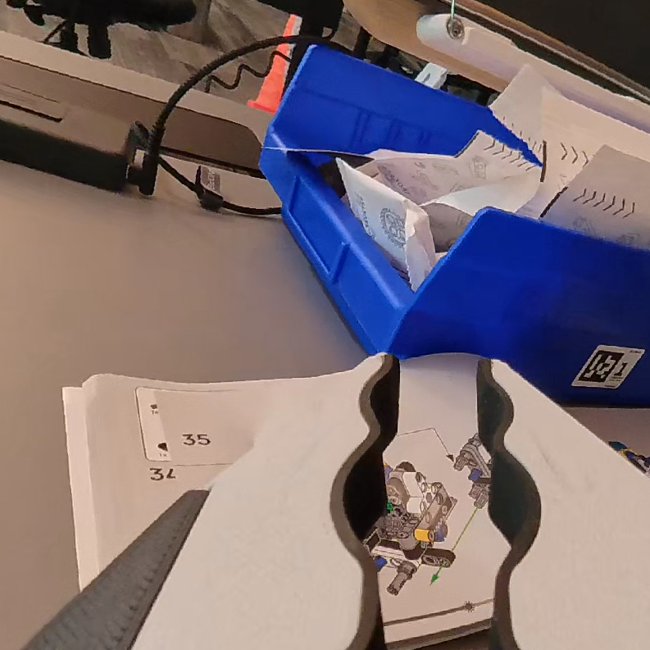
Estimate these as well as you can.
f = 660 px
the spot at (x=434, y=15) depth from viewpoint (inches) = 16.8
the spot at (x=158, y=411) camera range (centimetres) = 25.7
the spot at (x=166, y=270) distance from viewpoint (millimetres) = 354
